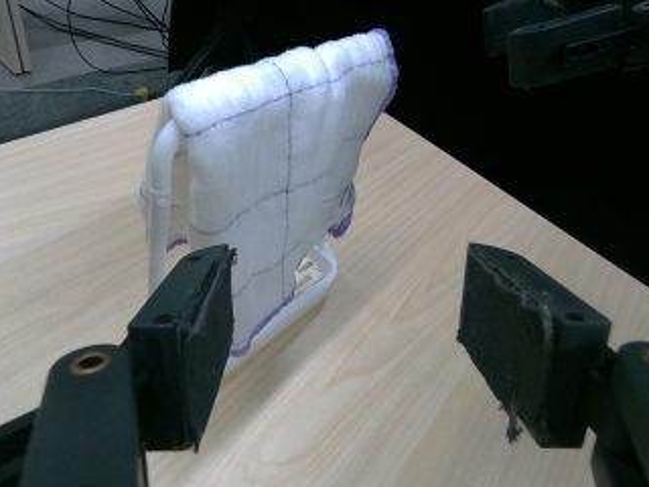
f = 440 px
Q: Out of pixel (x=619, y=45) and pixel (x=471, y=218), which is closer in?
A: Pixel (x=619, y=45)
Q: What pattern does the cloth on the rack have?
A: It has thin stitched lines that cross to form a grid.
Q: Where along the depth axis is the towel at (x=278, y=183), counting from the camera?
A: About 0.191 m
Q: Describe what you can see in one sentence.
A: A cloth hangs over a white rack standing on a wooden table, with my gripper's two fingers in the foreground.
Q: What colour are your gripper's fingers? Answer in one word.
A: Black
